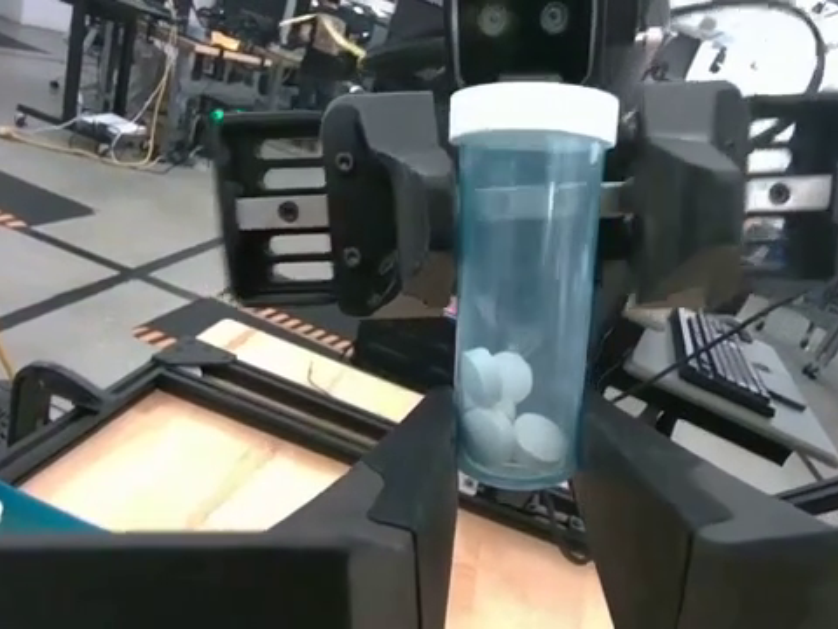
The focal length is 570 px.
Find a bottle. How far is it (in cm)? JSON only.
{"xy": [533, 130], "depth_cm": 8.1}
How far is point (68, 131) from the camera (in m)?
3.614
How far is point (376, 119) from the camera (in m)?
0.143
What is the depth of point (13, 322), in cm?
186.0
